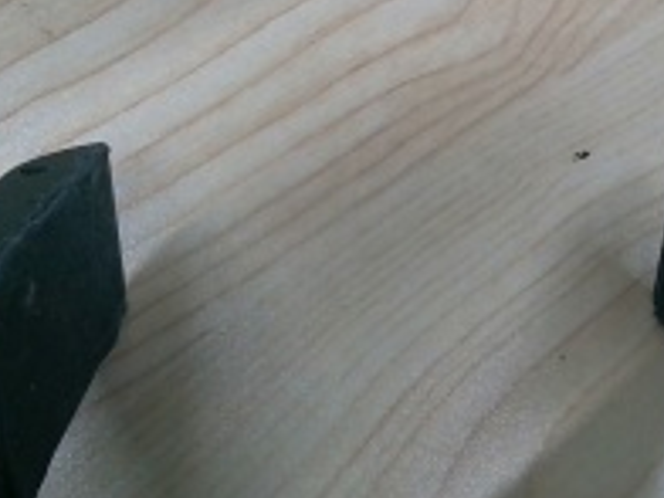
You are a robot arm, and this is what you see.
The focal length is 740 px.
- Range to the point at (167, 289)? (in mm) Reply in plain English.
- The depth is 103 mm.
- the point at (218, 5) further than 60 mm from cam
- yes
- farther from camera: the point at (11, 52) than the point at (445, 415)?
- yes
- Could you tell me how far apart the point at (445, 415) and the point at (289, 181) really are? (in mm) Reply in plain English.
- Around 40 mm, point to point.
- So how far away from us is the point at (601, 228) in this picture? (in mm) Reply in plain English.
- The depth is 107 mm.
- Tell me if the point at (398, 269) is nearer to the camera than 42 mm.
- no
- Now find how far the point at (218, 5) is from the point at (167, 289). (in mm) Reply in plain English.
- roughly 50 mm
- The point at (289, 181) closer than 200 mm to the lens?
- yes
